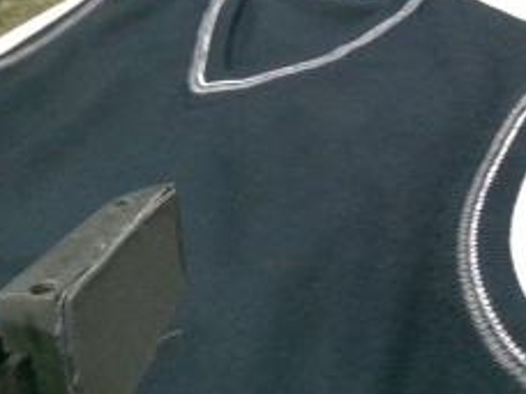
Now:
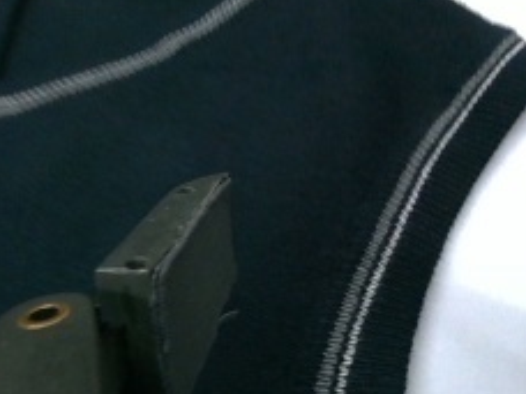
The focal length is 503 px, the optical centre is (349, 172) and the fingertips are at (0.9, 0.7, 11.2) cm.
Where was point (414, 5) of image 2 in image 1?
[507, 28]
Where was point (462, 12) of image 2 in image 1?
out of view
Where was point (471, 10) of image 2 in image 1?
out of view
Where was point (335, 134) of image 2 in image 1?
[457, 102]
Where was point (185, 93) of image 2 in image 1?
[355, 79]
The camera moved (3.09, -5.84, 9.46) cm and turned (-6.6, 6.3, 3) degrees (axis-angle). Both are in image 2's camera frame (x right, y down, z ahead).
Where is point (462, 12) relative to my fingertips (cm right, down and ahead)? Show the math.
Same point in image 1: out of view, so can't triangulate
Depth by eye ≈ 19.8 cm
Right of the camera = (x - centre x) × depth / focal length = (462 - 349) × 19.8 / 503 = 4.4 cm
Down from the camera = (y - centre y) × depth / focal length = (12 - 172) × 19.8 / 503 = -6.3 cm
From the fingertips = (right, down, depth) - fingertips = (4.4, -6.3, 19.8) - (0.9, 0.7, 11.2) = (3.5, -7.0, 8.6) cm
Between the fingers? no
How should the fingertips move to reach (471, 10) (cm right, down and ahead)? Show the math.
Same point in image 1: out of view, so can't triangulate
Depth by eye ≈ 19.9 cm
Right of the camera = (x - centre x) × depth / focal length = (471 - 349) × 19.9 / 503 = 4.8 cm
Down from the camera = (y - centre y) × depth / focal length = (10 - 172) × 19.9 / 503 = -6.4 cm
From the fingertips = (right, down, depth) - fingertips = (4.8, -6.4, 19.9) - (0.9, 0.7, 11.2) = (3.9, -7.1, 8.7) cm
Between the fingers? no
